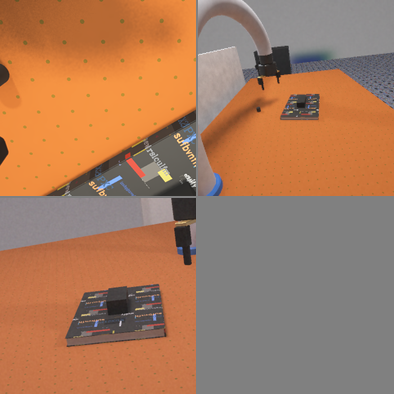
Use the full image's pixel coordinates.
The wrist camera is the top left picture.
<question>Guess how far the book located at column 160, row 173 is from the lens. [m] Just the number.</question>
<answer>0.225</answer>
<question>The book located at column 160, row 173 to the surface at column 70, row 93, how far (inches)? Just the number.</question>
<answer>4.9</answer>
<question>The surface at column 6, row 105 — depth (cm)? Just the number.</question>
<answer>22.3</answer>
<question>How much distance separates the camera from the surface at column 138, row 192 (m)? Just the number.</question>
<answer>0.237</answer>
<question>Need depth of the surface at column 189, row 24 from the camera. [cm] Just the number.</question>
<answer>18.0</answer>
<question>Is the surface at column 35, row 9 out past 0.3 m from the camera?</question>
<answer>No</answer>
